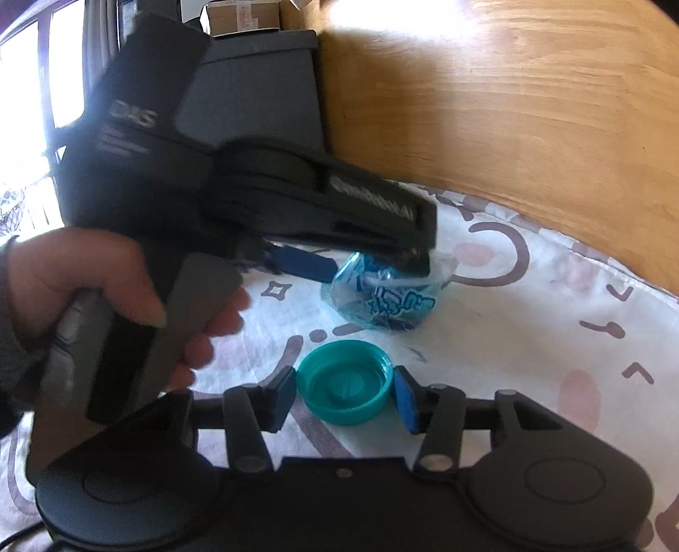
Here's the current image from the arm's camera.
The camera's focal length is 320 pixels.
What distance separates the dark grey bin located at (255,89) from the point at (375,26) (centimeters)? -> 27.2 centimeters
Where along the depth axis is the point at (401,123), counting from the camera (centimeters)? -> 41.8 centimeters
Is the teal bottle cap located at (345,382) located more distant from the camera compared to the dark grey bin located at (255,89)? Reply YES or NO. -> NO
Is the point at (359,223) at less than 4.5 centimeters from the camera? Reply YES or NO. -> NO
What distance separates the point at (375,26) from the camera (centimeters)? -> 35.7 centimeters
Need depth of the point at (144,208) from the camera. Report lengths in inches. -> 3.0 inches
